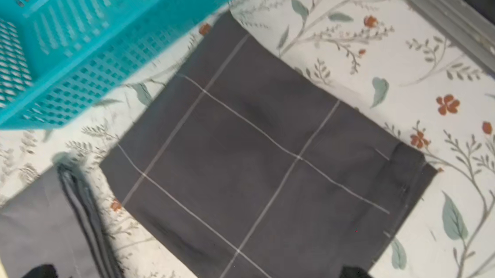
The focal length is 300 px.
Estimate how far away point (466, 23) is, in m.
0.283
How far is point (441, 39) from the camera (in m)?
0.268
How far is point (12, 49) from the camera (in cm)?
38.8
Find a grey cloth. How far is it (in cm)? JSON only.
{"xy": [273, 188], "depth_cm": 26.2}
